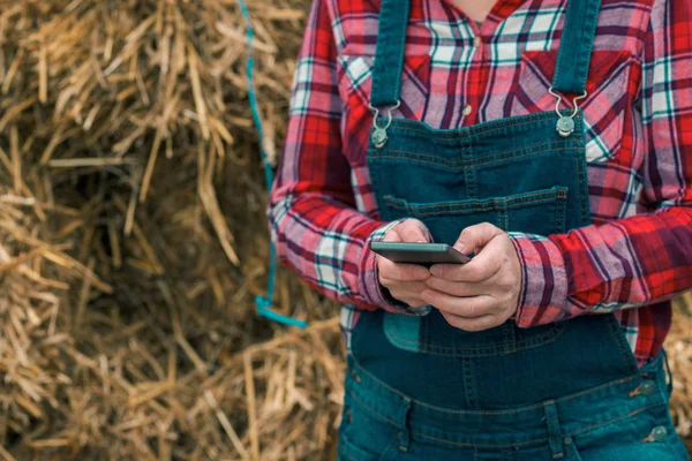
[request] Check the length of the overall pocket at column 489, row 211. I need it in m. Return JSON.
[reply] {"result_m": 0.19}
